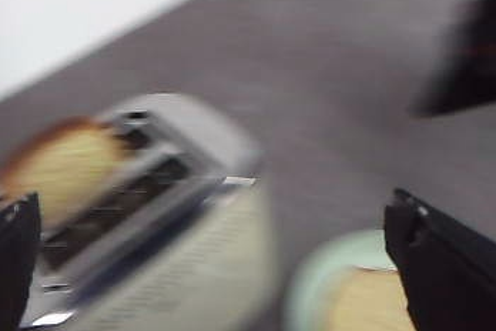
sideways offset the toaster at 161,297 vs gripper
I need it in m. Count right as positive. -> -0.041
Determine the axial distance between the fingertips and the toaster at 161,297. I need it in m. -> 0.295
wrist cam: the toaster at 161,297 above or below the jaws' center line, how far
I need it in m. Use signs: + is down. -> +0.251
